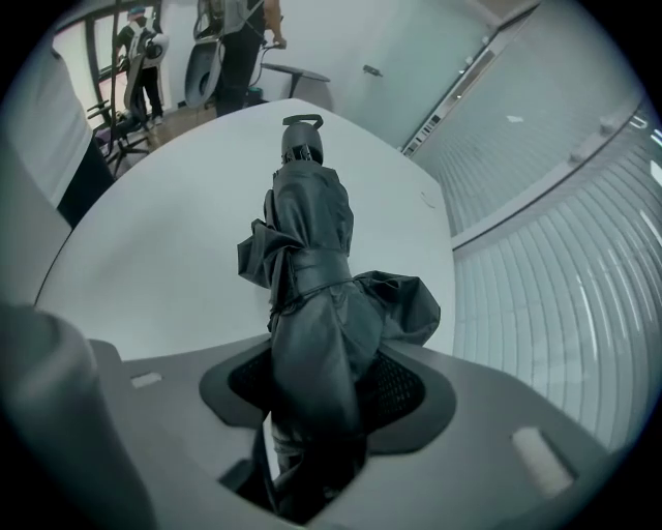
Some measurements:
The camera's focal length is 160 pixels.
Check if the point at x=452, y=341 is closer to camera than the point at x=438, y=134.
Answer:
yep
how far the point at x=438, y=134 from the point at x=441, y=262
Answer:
The point at x=438, y=134 and the point at x=441, y=262 are 1.056 m apart.
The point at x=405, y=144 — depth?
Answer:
The camera sees the point at x=405, y=144 at a depth of 1.556 m.
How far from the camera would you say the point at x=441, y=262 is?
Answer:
The camera is separated from the point at x=441, y=262 by 0.278 m.
